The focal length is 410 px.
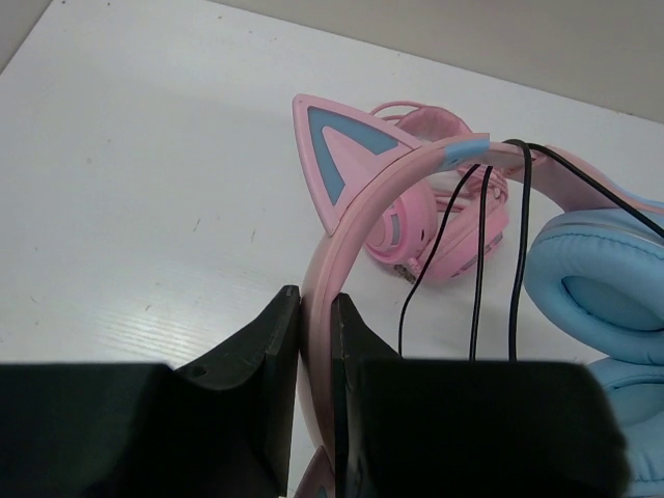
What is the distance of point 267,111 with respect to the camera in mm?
515

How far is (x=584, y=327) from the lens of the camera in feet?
0.66

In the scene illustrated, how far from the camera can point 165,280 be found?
43.6 cm

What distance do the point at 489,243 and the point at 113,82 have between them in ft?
1.61

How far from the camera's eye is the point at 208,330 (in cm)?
42.3

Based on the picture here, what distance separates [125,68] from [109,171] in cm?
15.1

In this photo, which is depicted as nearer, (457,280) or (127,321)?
(127,321)

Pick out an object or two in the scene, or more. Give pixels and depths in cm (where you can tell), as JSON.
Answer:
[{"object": "thin black cable", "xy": [479, 259]}, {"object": "pink cat-ear headband", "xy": [348, 170], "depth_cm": 14.6}]

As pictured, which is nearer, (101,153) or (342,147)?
(342,147)

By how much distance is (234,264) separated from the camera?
1.470ft

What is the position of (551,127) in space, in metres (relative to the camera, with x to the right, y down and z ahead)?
(0.293, -0.168, 0.539)

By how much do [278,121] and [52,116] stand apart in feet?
0.90

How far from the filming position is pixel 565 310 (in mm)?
203

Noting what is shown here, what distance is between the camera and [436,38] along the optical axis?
0.53 metres

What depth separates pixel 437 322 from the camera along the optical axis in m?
0.44

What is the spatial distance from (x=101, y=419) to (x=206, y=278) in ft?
1.40

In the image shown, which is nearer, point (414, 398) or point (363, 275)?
point (414, 398)

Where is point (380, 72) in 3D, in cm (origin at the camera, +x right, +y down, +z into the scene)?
(6.5, -24.4, 54.9)
